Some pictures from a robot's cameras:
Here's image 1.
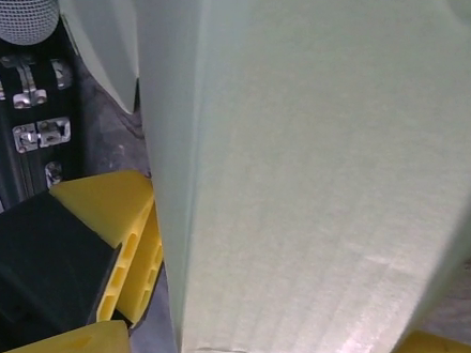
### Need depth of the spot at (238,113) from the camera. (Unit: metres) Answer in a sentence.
The camera is 0.064 meters from the spot at (238,113).

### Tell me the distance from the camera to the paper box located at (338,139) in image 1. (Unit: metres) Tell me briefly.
0.061 meters or so.

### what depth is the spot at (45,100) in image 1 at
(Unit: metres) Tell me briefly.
Approximately 0.297 meters.

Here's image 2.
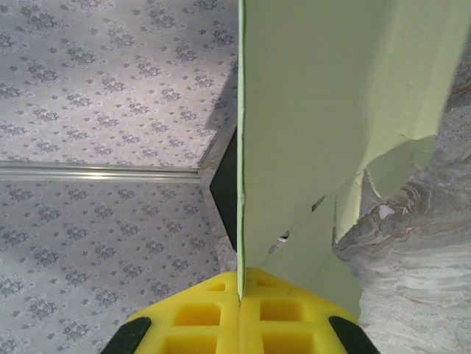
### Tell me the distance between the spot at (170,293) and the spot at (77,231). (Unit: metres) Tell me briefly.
Somewhere around 0.294 meters.

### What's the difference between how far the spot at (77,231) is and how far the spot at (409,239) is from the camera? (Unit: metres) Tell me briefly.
Close to 0.392 meters.

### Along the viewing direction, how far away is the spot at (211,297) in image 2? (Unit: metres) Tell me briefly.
0.073 meters.

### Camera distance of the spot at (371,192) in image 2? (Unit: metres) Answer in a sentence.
The spot at (371,192) in image 2 sits about 0.405 meters away.

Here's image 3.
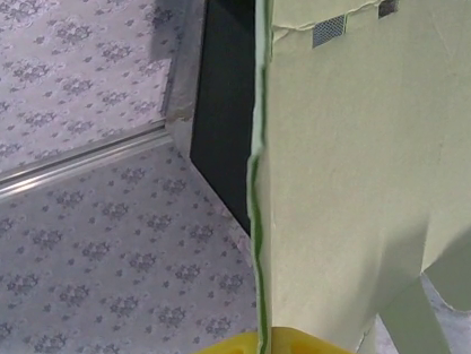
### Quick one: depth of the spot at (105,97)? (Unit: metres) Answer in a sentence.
The camera is 0.793 meters from the spot at (105,97).

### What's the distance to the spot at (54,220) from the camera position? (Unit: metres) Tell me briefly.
0.839 meters from the camera.

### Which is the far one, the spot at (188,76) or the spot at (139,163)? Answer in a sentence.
That's the spot at (139,163).

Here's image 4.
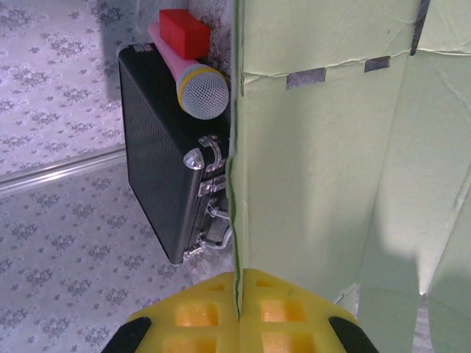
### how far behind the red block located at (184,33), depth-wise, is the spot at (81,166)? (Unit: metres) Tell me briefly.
0.489 meters farther.

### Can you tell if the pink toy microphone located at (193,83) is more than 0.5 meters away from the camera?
No

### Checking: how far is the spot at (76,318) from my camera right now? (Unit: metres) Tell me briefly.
Looks like 0.636 meters.

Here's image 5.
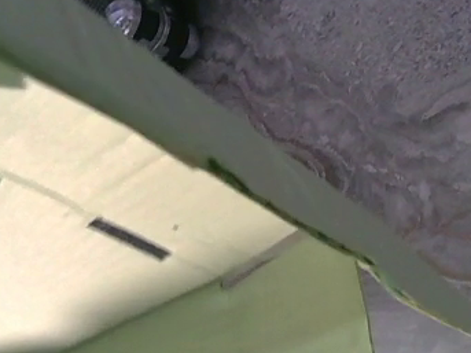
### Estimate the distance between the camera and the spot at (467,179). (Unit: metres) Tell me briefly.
Close to 0.216 meters.

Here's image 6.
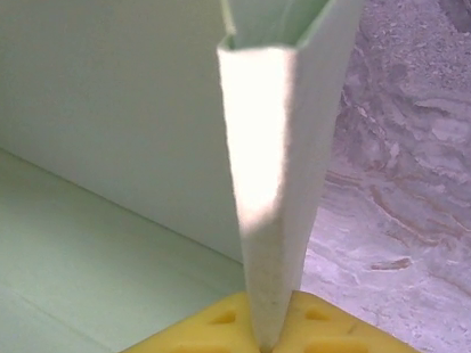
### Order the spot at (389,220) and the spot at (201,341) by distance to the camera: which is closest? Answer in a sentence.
The nearer one is the spot at (201,341).

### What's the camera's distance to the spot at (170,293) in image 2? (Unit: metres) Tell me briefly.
Maybe 0.758 meters.

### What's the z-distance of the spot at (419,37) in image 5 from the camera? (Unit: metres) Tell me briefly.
Around 0.245 meters.

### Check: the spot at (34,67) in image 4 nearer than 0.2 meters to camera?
No

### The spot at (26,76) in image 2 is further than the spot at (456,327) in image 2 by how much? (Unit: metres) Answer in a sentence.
The gap is 0.249 meters.

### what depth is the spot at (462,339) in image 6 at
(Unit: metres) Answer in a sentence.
Its depth is about 0.259 meters.

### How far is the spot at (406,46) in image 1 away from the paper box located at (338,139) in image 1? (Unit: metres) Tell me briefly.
Looks like 0.015 meters.

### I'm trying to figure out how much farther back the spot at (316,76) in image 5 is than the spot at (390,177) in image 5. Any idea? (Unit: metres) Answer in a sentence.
I'd say 0.045 meters.

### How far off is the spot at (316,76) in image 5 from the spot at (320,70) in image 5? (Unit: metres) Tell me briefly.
Roughly 0.004 meters in a straight line.

